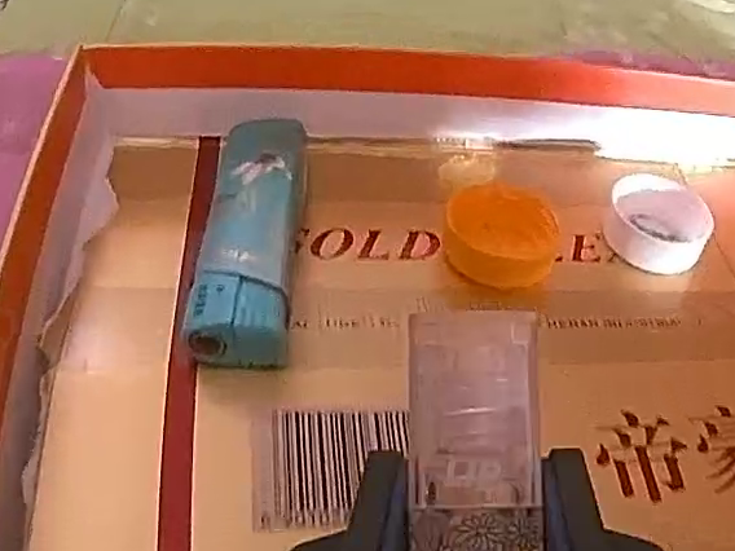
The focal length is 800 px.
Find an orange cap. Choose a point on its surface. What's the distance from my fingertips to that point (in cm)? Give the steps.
Where the fingertips would meet: at (477, 476), depth ~ 13.1 cm
Orange cap: at (504, 236), depth ~ 19.9 cm
Forward = object depth - fingertip depth = 19.9 - 13.1 = 6.8 cm
Right of the fingertips ~ 0.6 cm
Down from the fingertips ~ -4.3 cm
Straight-line distance = sqrt(forward**2 + right**2 + down**2) = sqrt(6.8**2 + 0.6**2 + (-4.3)**2) = 8.1 cm
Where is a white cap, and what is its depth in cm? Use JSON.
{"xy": [659, 220], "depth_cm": 21.7}
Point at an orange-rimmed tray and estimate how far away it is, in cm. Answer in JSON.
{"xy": [22, 272], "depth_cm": 15.0}
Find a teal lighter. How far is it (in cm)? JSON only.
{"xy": [249, 259], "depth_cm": 17.1}
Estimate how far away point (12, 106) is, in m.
0.217
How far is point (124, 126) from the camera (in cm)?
20.8
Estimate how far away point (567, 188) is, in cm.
23.2
